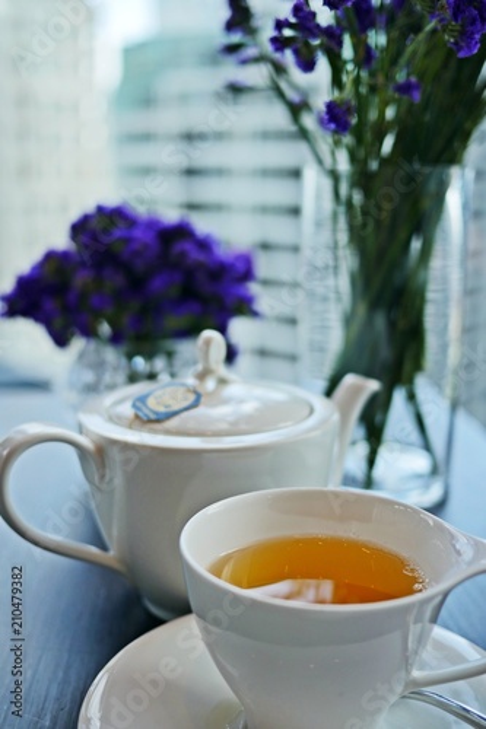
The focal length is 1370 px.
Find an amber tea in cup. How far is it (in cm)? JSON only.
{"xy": [320, 570], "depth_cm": 50.4}
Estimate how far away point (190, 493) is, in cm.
55.2
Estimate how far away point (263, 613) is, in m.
0.45
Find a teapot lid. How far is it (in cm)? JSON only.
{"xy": [209, 400], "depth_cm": 58.8}
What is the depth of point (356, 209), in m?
0.68
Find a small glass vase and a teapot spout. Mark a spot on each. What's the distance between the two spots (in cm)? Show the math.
Small glass vase: pixel (391, 317), depth ≈ 69.5 cm
Teapot spout: pixel (349, 413), depth ≈ 64.8 cm
Difference in the image plane ≈ 5.3 cm
Depth difference = 69.5 - 64.8 = 4.7 cm
Straight-line distance = √(difference in the image plane² + depth difference²) = √(5.3² + 4.7²) = 7.1 cm
